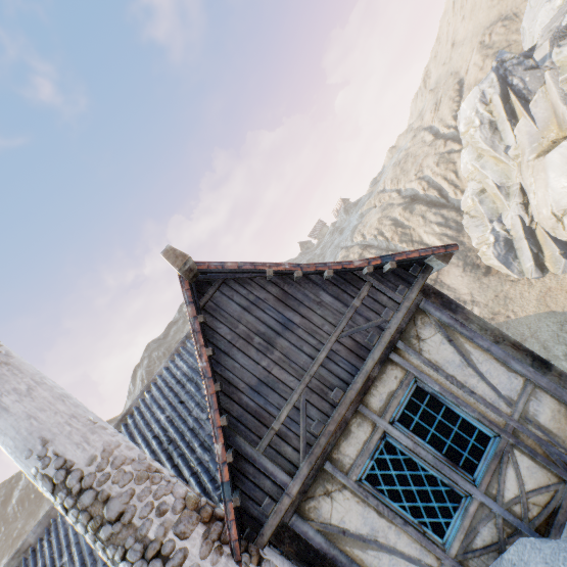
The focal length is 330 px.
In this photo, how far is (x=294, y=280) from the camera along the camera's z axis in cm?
484

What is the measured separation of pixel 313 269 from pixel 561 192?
2519cm

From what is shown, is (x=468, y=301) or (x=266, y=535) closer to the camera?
(x=266, y=535)

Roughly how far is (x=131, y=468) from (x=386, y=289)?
4068mm

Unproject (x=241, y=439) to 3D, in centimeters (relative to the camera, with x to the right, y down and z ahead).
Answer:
(-55, 200, 426)

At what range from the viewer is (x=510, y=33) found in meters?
35.0

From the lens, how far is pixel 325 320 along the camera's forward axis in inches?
186

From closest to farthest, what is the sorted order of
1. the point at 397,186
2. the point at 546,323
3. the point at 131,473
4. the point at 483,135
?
the point at 131,473 → the point at 546,323 → the point at 483,135 → the point at 397,186

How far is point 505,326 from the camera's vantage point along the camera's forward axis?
23497mm

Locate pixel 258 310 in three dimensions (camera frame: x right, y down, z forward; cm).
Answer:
(-36, 38, 471)

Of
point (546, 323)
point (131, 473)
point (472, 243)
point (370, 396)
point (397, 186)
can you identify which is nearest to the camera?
point (131, 473)

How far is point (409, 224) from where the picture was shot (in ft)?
128

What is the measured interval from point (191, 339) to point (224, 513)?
12.2 ft

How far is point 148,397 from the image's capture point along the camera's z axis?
22.4 ft

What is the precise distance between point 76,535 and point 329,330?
19.2ft

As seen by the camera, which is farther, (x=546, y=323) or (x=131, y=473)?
(x=546, y=323)

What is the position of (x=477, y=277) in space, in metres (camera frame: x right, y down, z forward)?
(16.13, -0.54, 27.82)

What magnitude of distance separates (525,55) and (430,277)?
726 inches

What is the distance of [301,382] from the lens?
4473 mm

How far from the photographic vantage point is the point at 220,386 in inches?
165

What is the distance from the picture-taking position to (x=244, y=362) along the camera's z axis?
14.9 ft

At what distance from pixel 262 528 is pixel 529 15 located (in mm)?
42231

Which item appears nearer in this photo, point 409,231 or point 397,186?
point 409,231
